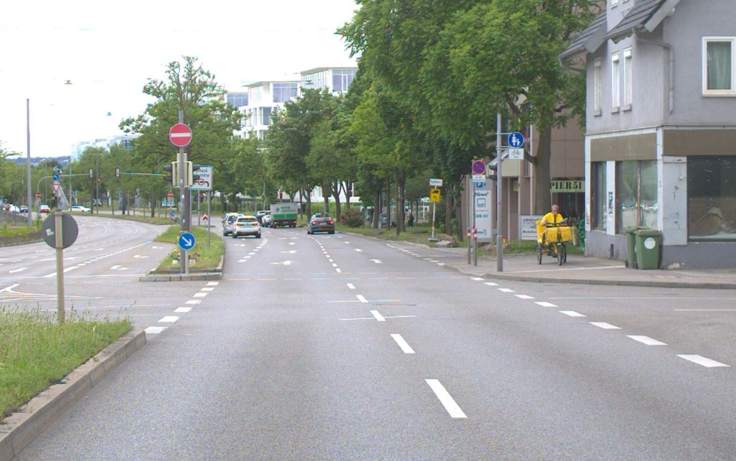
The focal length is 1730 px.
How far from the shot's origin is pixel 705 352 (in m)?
19.8

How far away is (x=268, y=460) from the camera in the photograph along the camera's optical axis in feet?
35.5

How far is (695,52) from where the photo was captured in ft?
144

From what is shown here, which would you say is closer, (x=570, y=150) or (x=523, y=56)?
(x=523, y=56)

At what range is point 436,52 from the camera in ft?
202

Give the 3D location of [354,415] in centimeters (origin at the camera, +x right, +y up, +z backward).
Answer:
(-10, -141, -1328)

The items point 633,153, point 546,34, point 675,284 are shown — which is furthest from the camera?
point 546,34

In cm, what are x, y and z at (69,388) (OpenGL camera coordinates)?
(-235, -124, -1358)

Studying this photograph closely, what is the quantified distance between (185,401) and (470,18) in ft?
152

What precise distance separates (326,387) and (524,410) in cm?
213

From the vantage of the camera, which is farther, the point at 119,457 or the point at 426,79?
the point at 426,79

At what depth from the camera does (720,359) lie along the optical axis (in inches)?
746

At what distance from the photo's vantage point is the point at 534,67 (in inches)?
2585

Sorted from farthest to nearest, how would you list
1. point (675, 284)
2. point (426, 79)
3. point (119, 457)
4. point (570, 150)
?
1. point (570, 150)
2. point (426, 79)
3. point (675, 284)
4. point (119, 457)

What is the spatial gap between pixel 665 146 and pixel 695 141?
5.45 feet

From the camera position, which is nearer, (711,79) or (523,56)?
(711,79)

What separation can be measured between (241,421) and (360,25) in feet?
169

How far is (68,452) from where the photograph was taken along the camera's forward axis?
11.1 metres

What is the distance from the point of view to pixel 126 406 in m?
13.6

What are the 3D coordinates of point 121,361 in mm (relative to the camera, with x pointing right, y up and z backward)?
(-2307, -1214, -16132)

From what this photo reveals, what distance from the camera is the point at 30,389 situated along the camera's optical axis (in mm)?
12556

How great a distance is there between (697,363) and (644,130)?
99.5 ft

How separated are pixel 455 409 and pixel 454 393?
129cm
